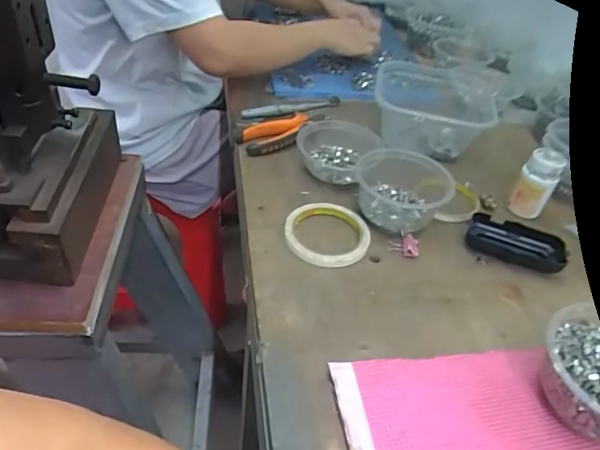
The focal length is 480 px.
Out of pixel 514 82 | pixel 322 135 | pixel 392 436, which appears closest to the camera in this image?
pixel 392 436

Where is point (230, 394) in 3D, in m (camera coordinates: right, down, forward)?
(-0.161, 0.391, 1.098)

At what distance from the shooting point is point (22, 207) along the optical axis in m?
0.446

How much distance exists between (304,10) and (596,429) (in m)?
0.966

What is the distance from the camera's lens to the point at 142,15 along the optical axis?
27.50 inches

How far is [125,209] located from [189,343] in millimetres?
491

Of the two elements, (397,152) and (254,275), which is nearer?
(254,275)

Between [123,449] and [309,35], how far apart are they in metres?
0.728

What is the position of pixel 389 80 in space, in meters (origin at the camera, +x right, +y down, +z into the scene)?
(0.143, -0.231, 0.760)

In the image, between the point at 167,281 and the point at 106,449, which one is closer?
the point at 106,449

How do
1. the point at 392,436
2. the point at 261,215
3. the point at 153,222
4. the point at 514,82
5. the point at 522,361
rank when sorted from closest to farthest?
the point at 392,436
the point at 522,361
the point at 261,215
the point at 153,222
the point at 514,82

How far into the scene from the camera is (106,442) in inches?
10.99

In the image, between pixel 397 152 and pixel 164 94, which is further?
pixel 164 94

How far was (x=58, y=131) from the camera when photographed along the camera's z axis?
53.4cm

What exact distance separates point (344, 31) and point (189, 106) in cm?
32.0

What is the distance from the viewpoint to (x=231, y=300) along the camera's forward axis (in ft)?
4.312

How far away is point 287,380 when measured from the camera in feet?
1.336

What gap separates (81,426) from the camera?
28.0cm

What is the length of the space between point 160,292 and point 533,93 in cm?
72.0

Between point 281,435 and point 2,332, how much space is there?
302 millimetres

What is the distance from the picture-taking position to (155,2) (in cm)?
68.0

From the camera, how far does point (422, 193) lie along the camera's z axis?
25.05 inches

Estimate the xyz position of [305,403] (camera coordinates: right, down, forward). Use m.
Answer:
(0.004, 0.148, 0.394)
